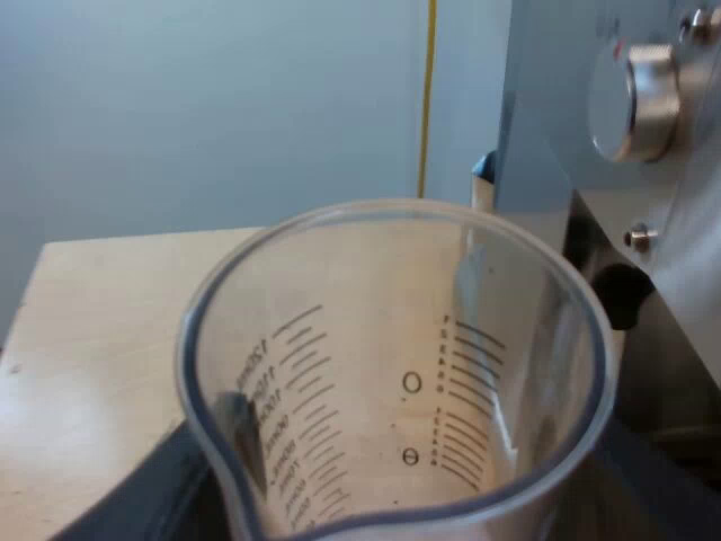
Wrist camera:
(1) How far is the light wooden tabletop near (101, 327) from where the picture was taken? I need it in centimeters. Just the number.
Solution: 55.6
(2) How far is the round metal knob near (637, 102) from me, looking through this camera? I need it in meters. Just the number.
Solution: 0.214
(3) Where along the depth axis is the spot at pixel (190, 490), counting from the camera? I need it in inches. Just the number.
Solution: 3.3
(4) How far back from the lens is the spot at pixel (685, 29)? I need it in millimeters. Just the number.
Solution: 200
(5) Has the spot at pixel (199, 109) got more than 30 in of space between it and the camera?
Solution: Yes.
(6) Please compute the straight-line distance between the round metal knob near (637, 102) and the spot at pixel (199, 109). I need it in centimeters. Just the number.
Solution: 98.3
